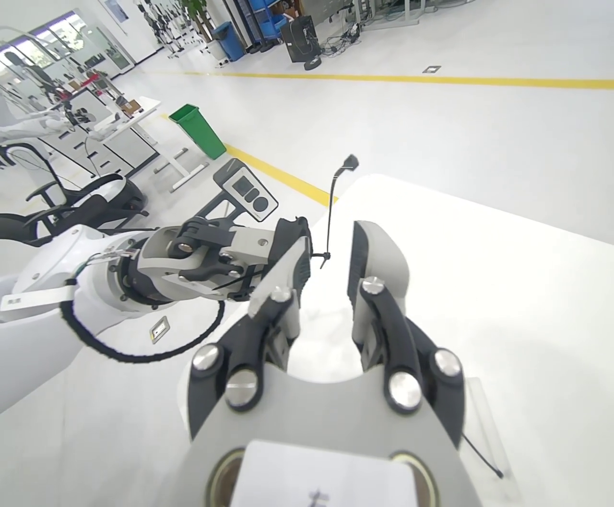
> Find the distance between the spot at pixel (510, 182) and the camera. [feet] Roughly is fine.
4
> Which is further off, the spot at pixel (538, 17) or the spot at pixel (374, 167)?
spot at pixel (538, 17)
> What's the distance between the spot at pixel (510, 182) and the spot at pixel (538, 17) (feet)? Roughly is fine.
7
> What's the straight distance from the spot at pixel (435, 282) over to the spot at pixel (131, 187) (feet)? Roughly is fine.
9
